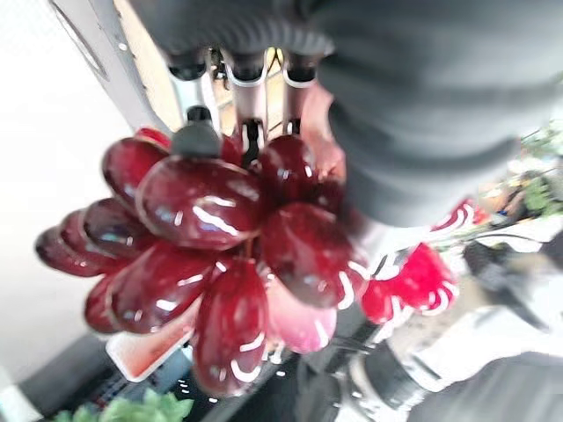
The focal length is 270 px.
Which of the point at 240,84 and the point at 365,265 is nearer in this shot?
the point at 365,265

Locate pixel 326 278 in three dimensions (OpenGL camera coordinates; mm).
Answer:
(11, -14, -75)

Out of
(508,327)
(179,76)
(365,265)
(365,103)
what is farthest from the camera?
(508,327)

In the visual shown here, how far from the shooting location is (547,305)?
230 mm

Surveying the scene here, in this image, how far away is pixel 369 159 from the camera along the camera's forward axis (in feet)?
0.199

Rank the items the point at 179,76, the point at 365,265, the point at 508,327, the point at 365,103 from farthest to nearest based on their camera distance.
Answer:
the point at 508,327 > the point at 179,76 > the point at 365,265 > the point at 365,103

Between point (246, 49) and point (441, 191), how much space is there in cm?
6.3

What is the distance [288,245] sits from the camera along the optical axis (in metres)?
0.080

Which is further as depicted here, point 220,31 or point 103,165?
point 103,165

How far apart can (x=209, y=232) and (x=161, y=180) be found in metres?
0.020

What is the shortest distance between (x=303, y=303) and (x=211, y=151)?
58mm

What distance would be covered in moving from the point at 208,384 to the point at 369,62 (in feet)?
0.307

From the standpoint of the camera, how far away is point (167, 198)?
7.6 cm

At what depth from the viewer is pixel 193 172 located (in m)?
0.079

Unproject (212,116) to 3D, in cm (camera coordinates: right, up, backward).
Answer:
(-3.4, 5.0, -12.6)

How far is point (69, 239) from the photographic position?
0.102 meters

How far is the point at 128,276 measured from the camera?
8.4cm

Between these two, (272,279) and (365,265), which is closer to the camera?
(365,265)

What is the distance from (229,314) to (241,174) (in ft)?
0.146

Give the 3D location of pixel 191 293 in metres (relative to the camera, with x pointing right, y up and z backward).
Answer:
(-0.030, -0.021, -0.086)

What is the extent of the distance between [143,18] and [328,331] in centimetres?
12.5

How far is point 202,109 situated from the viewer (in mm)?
120

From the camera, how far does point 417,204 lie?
0.213 ft
